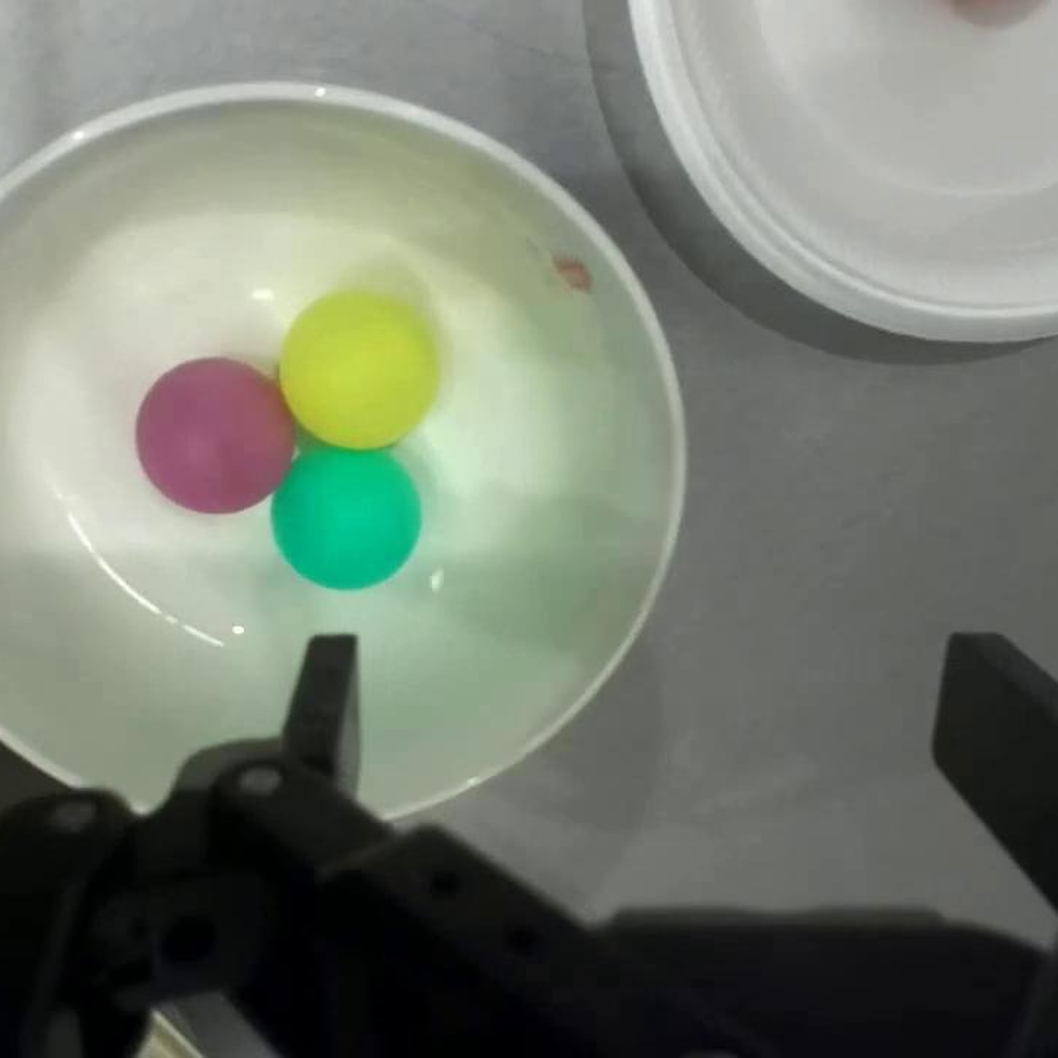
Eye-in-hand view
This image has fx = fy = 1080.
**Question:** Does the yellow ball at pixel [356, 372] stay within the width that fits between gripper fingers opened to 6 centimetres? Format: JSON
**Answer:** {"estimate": true}

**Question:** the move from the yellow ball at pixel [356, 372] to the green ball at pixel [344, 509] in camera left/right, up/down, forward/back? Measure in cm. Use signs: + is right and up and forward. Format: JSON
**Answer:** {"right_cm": -0.4, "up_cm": -3.2, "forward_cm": 1.6}

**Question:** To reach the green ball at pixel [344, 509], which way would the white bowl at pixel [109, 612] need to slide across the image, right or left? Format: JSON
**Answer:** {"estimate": "right"}

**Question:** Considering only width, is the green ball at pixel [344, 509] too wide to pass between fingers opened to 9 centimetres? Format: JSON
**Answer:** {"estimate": false}

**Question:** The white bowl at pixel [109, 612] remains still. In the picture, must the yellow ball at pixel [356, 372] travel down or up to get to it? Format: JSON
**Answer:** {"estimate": "down"}

